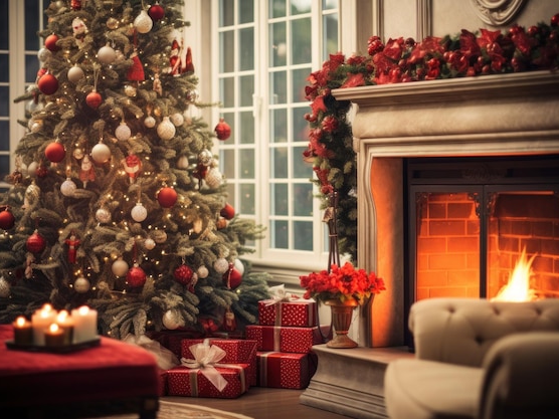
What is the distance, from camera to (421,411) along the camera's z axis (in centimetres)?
307

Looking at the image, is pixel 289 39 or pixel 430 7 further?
pixel 289 39

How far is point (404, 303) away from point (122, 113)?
191cm

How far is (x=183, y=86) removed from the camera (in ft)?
19.6

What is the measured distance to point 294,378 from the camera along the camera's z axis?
18.4 ft

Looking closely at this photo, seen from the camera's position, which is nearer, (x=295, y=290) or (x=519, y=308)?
(x=519, y=308)

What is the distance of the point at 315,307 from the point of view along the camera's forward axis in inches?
228

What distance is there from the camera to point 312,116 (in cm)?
550

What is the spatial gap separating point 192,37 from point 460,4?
8.64ft

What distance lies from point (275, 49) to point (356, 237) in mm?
1797

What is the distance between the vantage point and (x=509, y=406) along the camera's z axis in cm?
297

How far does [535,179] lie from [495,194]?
10.6 inches

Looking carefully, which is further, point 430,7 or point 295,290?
point 295,290

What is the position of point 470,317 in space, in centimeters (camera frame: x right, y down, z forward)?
(70, 40, 368)

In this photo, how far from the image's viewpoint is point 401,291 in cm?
528

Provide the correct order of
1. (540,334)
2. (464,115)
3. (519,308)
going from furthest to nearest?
1. (464,115)
2. (519,308)
3. (540,334)

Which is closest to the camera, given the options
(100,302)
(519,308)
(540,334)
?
(540,334)

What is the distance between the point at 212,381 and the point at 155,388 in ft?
6.11

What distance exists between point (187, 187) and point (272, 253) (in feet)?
3.01

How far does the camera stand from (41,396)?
336 cm

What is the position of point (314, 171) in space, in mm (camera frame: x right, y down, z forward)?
(205, -226, 5928)

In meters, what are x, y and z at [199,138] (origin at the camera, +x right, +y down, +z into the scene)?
(-0.47, -0.42, 5.94)

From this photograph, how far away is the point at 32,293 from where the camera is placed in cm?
589
